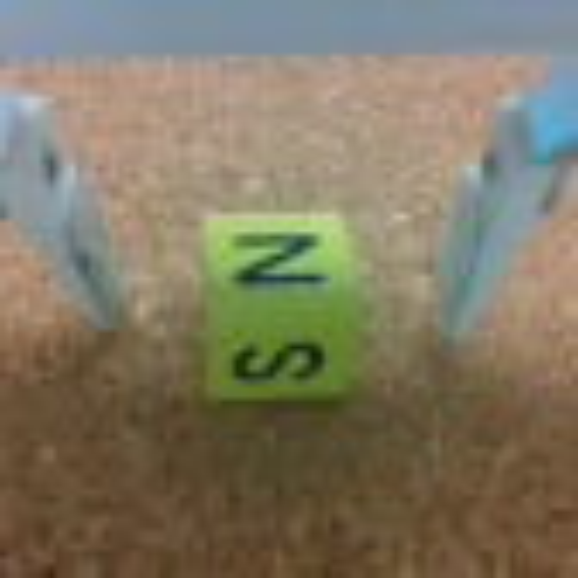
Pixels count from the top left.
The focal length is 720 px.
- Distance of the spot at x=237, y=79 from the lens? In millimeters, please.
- It's roughly 286 mm from the lens.
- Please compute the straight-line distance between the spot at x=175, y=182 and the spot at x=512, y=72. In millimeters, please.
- It comes to 159 mm.
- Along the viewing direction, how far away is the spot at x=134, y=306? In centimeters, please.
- Estimated at 20.3 cm.
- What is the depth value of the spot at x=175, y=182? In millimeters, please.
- It's 241 mm away.
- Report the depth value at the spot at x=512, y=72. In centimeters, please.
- 31.0 cm from the camera.
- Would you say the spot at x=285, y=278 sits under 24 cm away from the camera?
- Yes.
